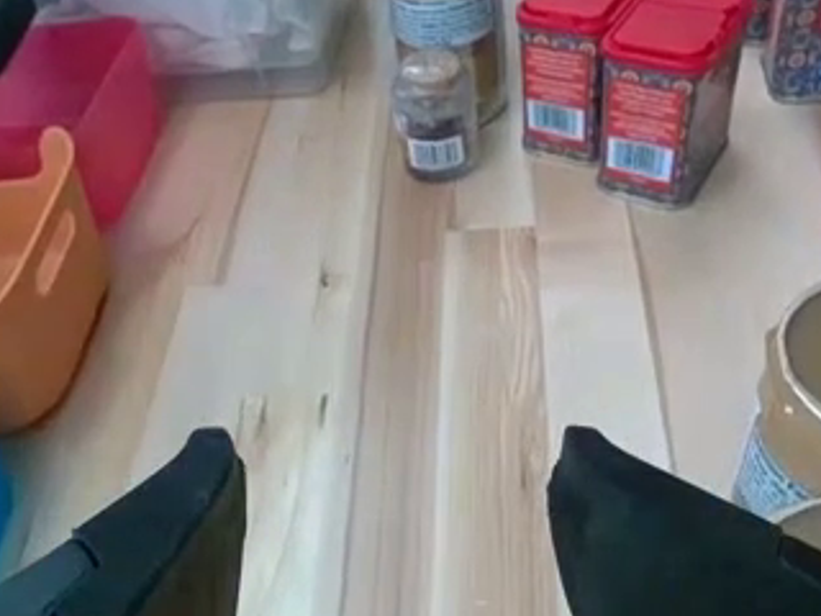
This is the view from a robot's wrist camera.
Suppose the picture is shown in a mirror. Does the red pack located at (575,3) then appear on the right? no
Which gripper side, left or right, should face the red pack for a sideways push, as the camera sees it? right
